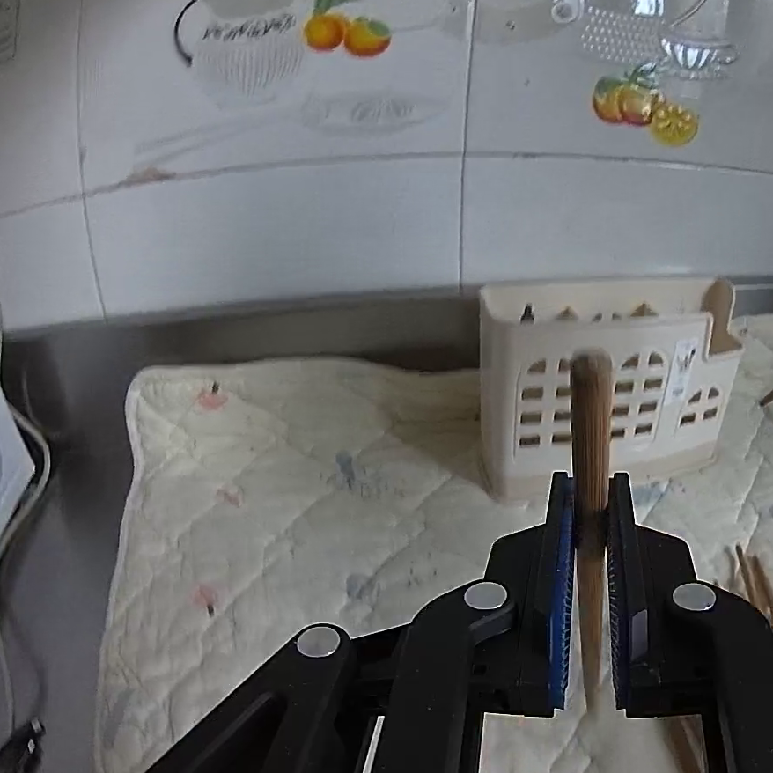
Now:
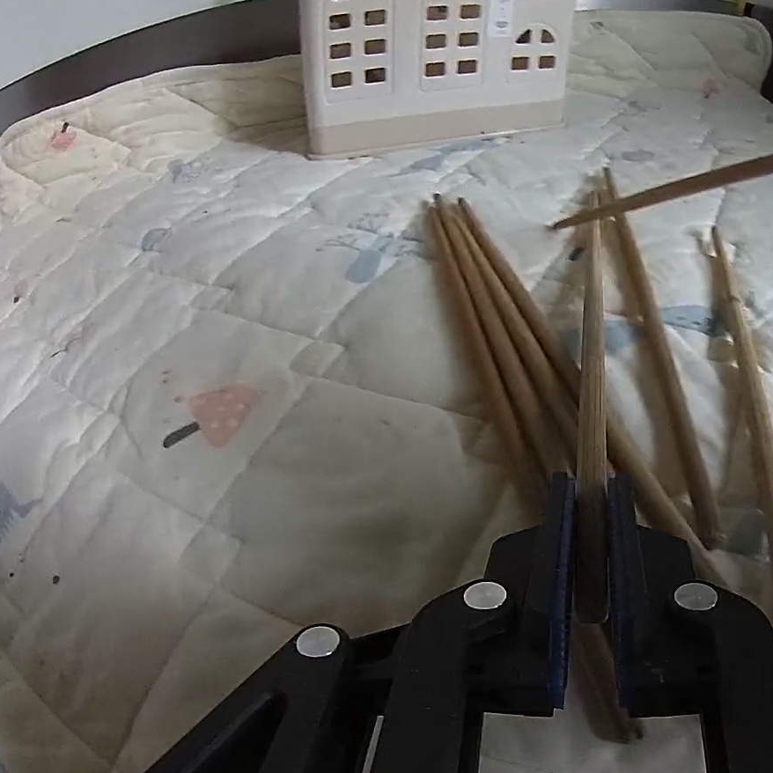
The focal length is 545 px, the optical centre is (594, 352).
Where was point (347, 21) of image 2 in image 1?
[539, 393]
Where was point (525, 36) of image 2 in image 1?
[696, 397]
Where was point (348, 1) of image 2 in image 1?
[541, 376]
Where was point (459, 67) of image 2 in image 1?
[636, 430]
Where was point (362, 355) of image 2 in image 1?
[605, 768]
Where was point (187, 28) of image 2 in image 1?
[347, 316]
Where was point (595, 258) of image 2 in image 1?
hidden
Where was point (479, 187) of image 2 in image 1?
hidden
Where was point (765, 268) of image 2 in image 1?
out of view
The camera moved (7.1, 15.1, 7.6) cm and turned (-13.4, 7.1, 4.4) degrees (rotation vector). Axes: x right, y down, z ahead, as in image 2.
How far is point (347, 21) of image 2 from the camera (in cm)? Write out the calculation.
In image 1: (539, 393)
Lens distortion: too large to triangulate
Depth ≈ 26.0 cm
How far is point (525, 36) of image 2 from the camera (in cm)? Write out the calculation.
In image 1: (696, 397)
Lens distortion: too large to triangulate
Depth ≈ 32.5 cm
